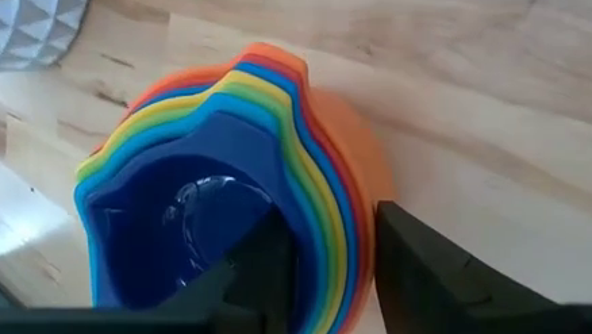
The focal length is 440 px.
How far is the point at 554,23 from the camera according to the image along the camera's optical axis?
0.12m

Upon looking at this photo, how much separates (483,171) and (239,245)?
9.0cm

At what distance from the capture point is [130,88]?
0.729 ft

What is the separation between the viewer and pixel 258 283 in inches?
2.64

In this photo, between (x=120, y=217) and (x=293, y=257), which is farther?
(x=120, y=217)

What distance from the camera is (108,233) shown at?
4.52 inches

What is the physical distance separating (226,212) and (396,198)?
63 mm

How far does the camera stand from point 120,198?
113mm

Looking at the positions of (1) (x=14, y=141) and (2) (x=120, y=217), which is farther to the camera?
(1) (x=14, y=141)

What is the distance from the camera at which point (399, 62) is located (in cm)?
14.6

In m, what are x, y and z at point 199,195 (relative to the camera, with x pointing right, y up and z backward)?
(-0.027, -0.008, -0.123)

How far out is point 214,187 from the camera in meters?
0.12

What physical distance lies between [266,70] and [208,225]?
0.159ft

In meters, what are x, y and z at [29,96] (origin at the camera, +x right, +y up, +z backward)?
(-0.174, 0.046, -0.279)

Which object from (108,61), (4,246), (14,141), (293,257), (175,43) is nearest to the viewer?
(293,257)

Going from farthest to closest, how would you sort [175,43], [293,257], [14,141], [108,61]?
[14,141]
[108,61]
[175,43]
[293,257]

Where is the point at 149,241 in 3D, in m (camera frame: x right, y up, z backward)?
(-0.041, -0.020, -0.121)

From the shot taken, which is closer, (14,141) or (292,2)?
(292,2)

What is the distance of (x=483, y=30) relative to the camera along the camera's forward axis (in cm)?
13.1

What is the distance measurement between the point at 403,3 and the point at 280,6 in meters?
0.05

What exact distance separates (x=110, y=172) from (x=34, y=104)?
209 millimetres

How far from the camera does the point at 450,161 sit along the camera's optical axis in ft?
0.47

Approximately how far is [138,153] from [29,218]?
9.61 inches
